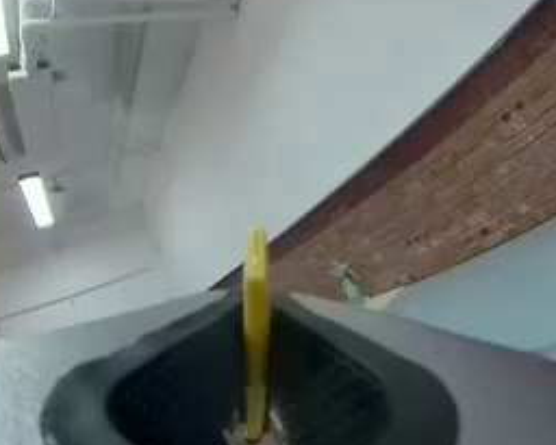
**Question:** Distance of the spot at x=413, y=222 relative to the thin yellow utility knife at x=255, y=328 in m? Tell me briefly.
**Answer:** I get 1.66 meters.

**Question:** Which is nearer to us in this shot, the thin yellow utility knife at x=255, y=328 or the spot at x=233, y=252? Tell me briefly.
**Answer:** The thin yellow utility knife at x=255, y=328 is nearer.

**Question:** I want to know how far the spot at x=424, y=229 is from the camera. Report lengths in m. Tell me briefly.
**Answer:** Maybe 1.59 meters.

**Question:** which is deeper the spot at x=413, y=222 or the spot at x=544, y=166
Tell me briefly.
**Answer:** the spot at x=413, y=222

